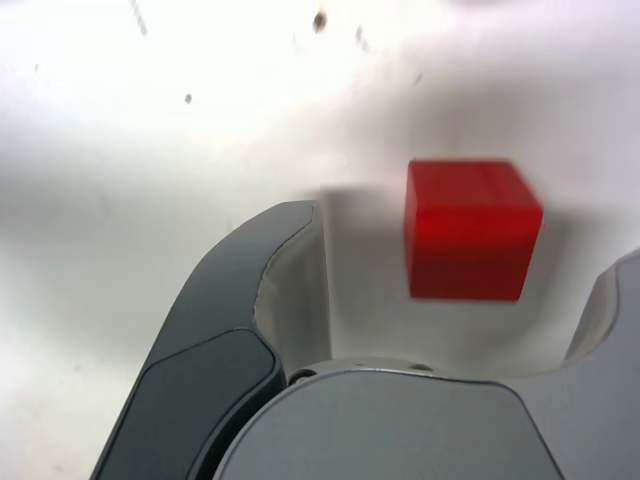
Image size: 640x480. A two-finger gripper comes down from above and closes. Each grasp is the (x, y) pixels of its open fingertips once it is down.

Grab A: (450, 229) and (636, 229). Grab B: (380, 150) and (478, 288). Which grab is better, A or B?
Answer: B

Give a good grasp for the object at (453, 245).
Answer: [[368, 217], [551, 205]]

